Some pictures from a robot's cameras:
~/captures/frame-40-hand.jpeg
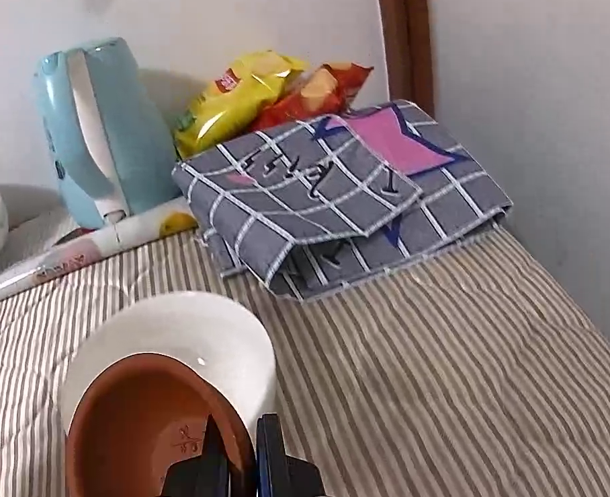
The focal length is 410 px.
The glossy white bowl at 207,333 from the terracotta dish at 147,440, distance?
12.2 centimetres
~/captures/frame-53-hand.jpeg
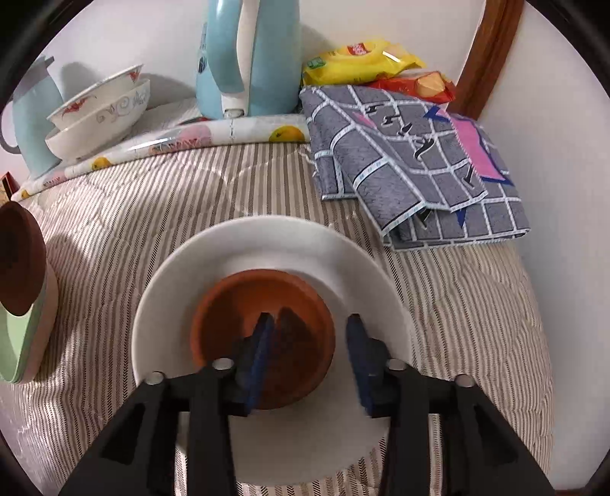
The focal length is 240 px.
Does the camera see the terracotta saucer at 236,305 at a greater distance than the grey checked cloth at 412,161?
nope
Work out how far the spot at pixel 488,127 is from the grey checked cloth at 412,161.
34.8 centimetres
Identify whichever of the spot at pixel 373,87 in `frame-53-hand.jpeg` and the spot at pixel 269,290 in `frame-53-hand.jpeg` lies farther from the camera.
the spot at pixel 373,87 in `frame-53-hand.jpeg`
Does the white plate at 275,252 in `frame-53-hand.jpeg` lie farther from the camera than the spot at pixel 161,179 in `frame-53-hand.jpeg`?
nope
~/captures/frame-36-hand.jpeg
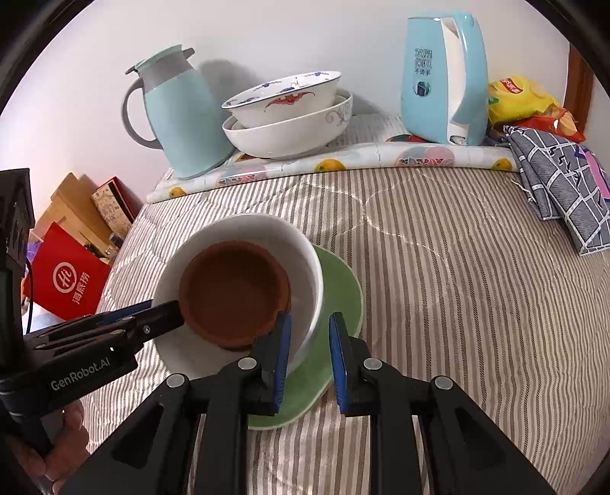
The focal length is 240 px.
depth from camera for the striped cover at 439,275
18.4 centimetres
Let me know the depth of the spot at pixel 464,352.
14.4 centimetres
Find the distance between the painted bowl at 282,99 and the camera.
22.2 centimetres
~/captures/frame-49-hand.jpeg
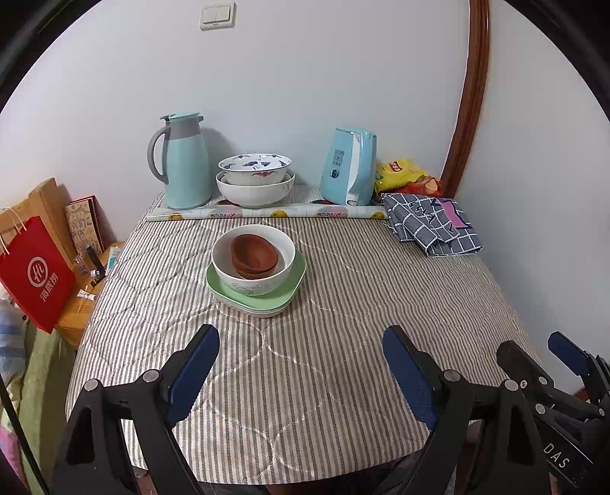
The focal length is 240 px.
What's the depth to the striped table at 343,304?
36.6 centimetres
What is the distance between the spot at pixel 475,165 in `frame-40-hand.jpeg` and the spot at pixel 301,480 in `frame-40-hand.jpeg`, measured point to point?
35.1 centimetres
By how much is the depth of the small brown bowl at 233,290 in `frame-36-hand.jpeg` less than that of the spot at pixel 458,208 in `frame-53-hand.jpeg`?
4.0 centimetres
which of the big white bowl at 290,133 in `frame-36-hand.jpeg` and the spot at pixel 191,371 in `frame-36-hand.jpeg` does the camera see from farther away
the big white bowl at 290,133 in `frame-36-hand.jpeg`
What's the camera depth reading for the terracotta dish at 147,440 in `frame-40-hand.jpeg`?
11.9 centimetres
